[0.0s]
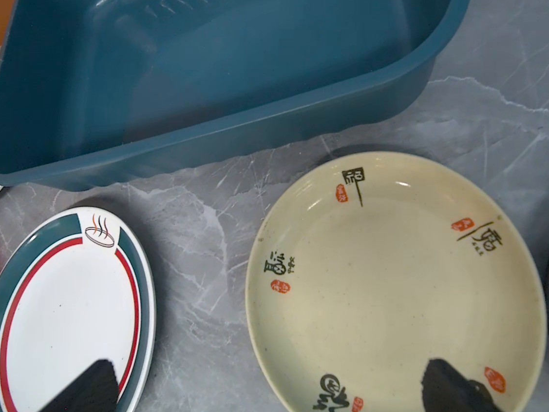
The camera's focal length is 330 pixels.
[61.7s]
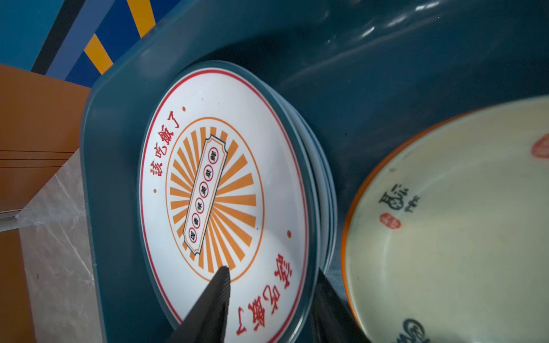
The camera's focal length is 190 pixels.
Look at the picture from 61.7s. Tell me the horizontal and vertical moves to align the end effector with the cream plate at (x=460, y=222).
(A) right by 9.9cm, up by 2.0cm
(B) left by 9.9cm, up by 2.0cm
A
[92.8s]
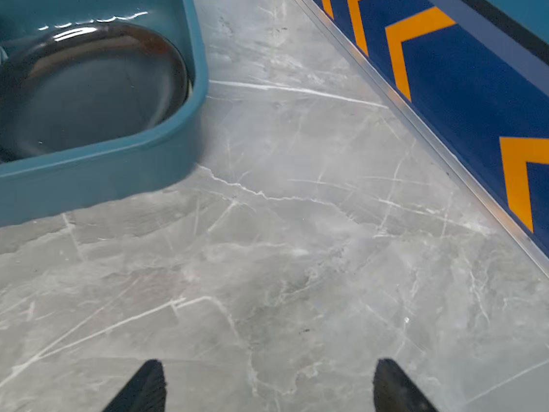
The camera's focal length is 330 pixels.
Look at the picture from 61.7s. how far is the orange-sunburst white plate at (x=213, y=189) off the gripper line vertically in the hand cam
Up by 0.8cm
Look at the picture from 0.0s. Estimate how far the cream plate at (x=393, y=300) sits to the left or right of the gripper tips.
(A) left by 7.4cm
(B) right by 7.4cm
B
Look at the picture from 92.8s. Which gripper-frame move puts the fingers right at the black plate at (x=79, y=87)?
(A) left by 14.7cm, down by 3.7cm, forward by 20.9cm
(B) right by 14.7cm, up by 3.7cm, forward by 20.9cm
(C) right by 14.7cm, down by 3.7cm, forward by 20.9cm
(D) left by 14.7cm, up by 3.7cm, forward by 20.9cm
D
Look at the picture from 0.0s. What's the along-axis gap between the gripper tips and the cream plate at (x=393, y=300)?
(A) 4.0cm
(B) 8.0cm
B
